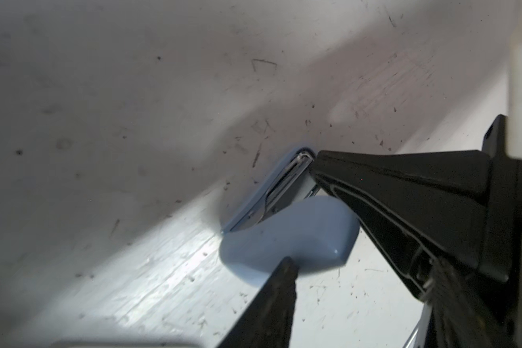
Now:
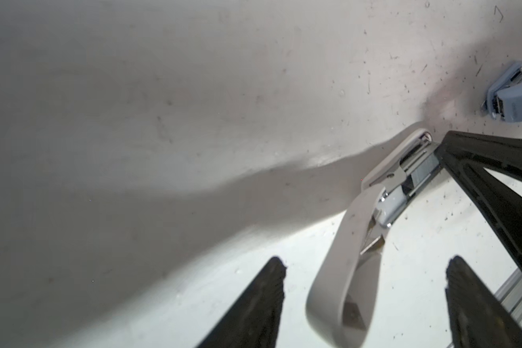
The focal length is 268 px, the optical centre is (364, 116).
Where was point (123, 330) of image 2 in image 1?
out of view
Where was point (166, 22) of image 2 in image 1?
out of view
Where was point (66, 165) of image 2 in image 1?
out of view
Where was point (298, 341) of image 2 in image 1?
out of view
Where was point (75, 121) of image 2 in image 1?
out of view
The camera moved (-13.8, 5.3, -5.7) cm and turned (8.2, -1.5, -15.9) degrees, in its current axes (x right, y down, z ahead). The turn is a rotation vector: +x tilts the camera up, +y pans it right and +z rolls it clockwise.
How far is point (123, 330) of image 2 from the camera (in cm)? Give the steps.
Same point in image 1: out of view, so can't triangulate
Depth by eye ≈ 9.2 cm
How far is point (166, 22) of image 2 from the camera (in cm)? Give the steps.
Same point in image 1: out of view, so can't triangulate
Depth by eye ≈ 8.6 cm
